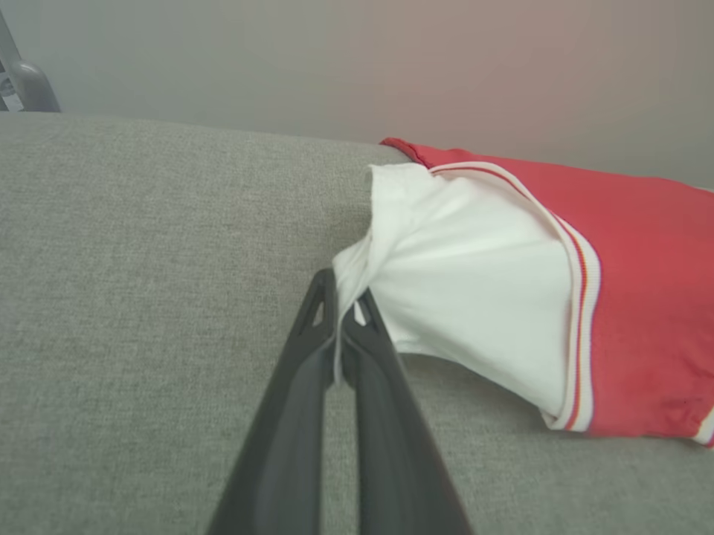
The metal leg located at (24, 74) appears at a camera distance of 38.8 cm.
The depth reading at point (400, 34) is 39.4 cm.
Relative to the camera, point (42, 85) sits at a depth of 40.4 cm.
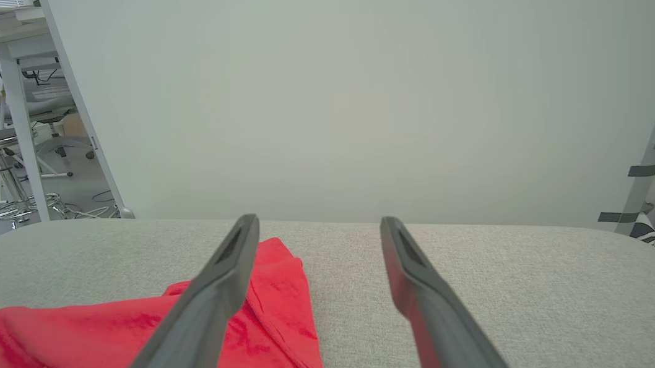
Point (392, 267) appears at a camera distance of 9.0 cm.
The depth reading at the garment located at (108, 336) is 21.9 cm.
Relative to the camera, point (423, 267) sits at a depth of 8.3 cm.
